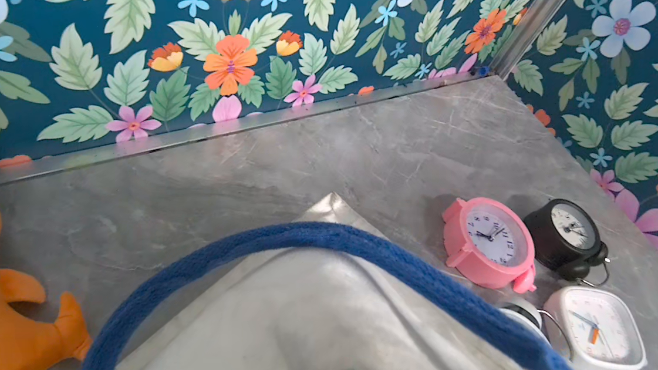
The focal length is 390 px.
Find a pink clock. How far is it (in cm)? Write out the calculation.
Pixel: (489, 244)
Opposite edges: (487, 199), (490, 288)
Apparent size = √((490 − 487)² + (288 − 199)²) = 89 px
True size ≈ 11.3 cm
Distance = focal length × true size ÷ apparent size = 390 × 11.3 ÷ 89 = 49.5 cm
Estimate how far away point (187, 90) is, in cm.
49.5
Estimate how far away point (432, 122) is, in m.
0.671
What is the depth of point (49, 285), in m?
0.374
